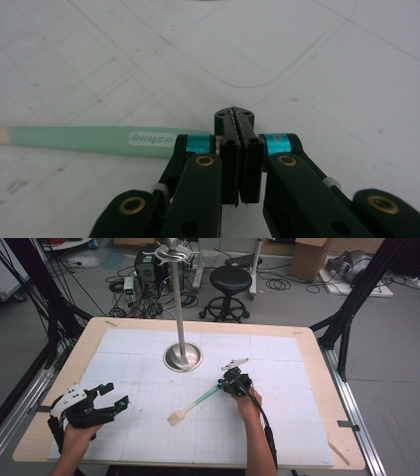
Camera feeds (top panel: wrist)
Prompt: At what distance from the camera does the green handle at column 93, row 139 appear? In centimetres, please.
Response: 10.7cm.

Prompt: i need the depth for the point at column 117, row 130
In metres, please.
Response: 0.110m.

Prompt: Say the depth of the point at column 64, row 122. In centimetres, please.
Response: 11.6cm.

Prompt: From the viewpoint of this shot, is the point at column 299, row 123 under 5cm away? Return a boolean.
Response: False

